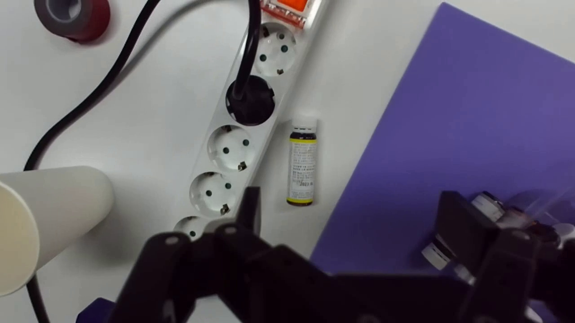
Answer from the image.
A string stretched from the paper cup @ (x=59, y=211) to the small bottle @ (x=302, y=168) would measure 19.1 cm.
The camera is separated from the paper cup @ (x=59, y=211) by 24.8 cm.
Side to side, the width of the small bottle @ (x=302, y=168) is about 2.4 cm.
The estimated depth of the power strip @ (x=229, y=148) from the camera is 28.9 cm.
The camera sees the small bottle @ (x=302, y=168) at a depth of 28.5 cm.
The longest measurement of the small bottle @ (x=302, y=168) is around 7.8 cm.
